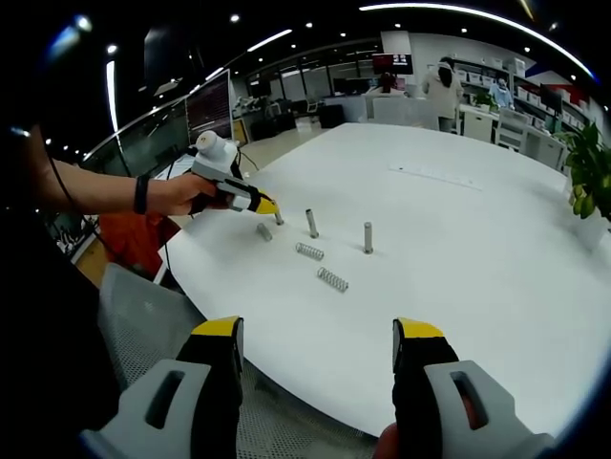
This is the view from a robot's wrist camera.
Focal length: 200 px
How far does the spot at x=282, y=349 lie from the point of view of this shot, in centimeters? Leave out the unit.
23.0
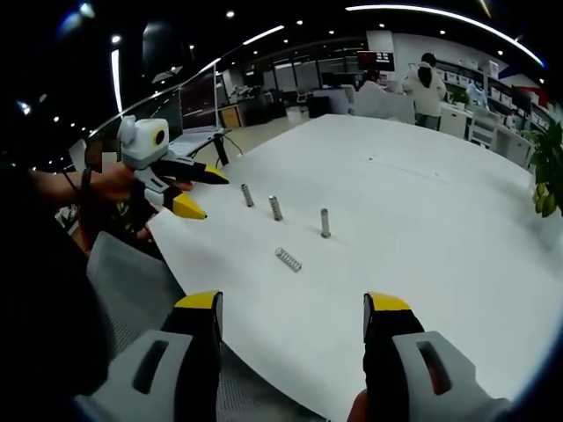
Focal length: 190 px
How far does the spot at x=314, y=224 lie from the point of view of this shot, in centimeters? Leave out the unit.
35.6
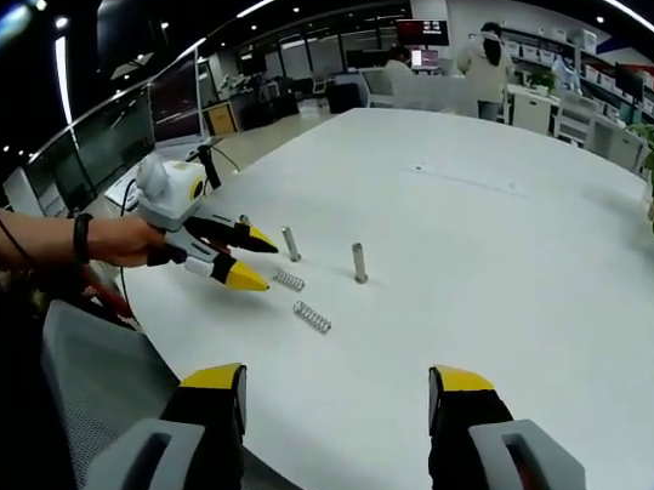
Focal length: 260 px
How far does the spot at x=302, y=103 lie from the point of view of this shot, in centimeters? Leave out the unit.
480.3
